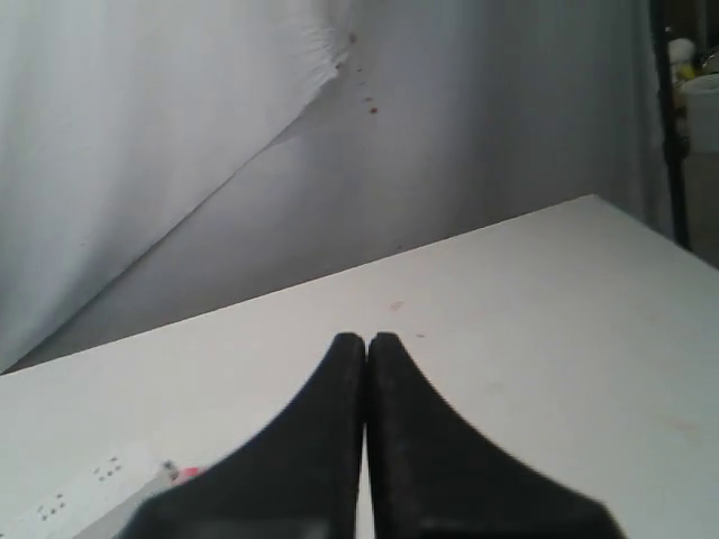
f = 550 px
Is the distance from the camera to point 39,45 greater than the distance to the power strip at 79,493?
yes
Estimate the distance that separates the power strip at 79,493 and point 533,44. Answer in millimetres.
They're about 667 millimetres apart.
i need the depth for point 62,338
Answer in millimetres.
Point 62,338 sits about 891 millimetres away.
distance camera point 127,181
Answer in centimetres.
Roughly 77.6 centimetres from the viewpoint.
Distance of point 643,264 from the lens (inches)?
The camera is 20.6 inches from point 643,264.
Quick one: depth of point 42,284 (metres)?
0.838 metres from the camera.
